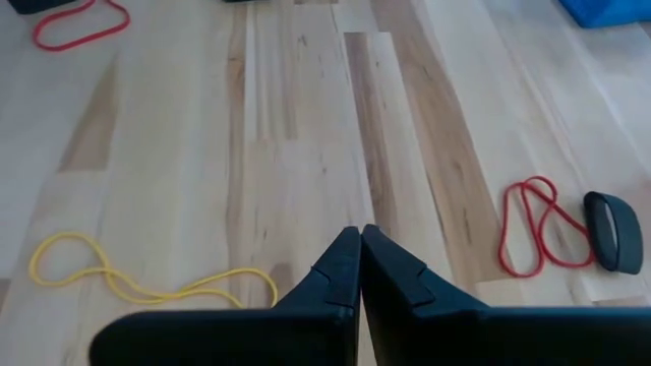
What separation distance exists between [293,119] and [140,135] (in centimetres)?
11.2

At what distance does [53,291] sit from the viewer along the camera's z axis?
0.19 m

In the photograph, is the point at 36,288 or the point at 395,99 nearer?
the point at 36,288

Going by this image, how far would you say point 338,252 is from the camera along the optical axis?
0.08 meters

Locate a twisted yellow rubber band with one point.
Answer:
[163, 296]

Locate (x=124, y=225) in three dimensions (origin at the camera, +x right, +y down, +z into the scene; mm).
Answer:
(-133, 27, 210)

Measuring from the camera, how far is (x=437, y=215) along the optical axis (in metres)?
0.23

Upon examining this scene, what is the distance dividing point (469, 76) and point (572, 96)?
0.09 meters

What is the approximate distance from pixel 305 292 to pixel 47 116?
28.1cm

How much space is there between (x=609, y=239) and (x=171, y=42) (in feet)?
1.20

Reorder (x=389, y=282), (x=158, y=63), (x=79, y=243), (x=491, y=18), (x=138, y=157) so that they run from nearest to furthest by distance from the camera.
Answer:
(x=389, y=282)
(x=79, y=243)
(x=138, y=157)
(x=158, y=63)
(x=491, y=18)

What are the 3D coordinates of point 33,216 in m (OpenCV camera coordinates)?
(-0.190, 0.021, 0.208)

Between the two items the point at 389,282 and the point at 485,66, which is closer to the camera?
the point at 389,282

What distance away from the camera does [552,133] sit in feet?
0.88

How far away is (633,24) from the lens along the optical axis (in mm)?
336

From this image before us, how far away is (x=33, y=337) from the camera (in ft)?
0.59

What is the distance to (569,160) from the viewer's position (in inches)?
10.12

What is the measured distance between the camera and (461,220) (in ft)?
0.75
